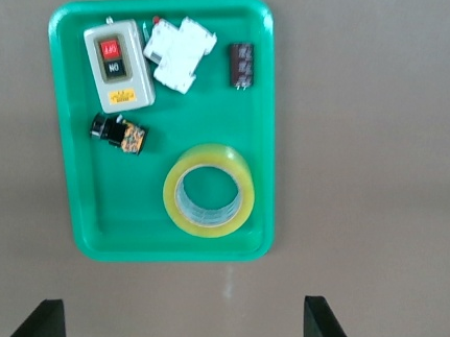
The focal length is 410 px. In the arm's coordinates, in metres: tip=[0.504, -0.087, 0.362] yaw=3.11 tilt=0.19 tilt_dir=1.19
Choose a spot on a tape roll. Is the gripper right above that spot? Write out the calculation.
Tape roll: pixel (212, 223)
Going straight down, the gripper lands at: (222, 125)
Error right in the picture ~ -0.012 m
Error up in the picture ~ -0.116 m
Picture right, in the arm's axes = (cos(yaw), sin(yaw)) = (cos(3.11), sin(3.11)) = (-1.000, 0.032)
Picture up, in the arm's axes = (-sin(yaw), cos(yaw)) = (-0.032, -1.000)
Move = error right * picture right + error up * picture up = -0.012 * (-1.000, 0.032) + (-0.116) * (-0.032, -1.000) = (0.016, 0.116) m
Goal = tip + move = (0.504, -0.087) + (0.016, 0.116) = (0.520, 0.029) m
Length of the move = sqrt(0.016**2 + 0.116**2) = 0.117 m
Lined up (within 0.02 m)? 0.117 >= 0.02, so no
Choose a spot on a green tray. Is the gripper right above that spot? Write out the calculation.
Green tray: pixel (121, 223)
Going straight down, the gripper lands at: (222, 125)
Error right in the picture ~ -0.142 m
Error up in the picture ~ -0.137 m
Picture right, in the arm's axes = (cos(yaw), sin(yaw)) = (cos(3.11), sin(3.11)) = (-1.000, 0.032)
Picture up, in the arm's axes = (-sin(yaw), cos(yaw)) = (-0.032, -1.000)
Move = error right * picture right + error up * picture up = -0.142 * (-1.000, 0.032) + (-0.137) * (-0.032, -1.000) = (0.146, 0.132) m
Goal = tip + move = (0.504, -0.087) + (0.146, 0.132) = (0.650, 0.045) m
Length of the move = sqrt(0.146**2 + 0.132**2) = 0.197 m
Lined up (within 0.02 m)? 0.197 >= 0.02, so no
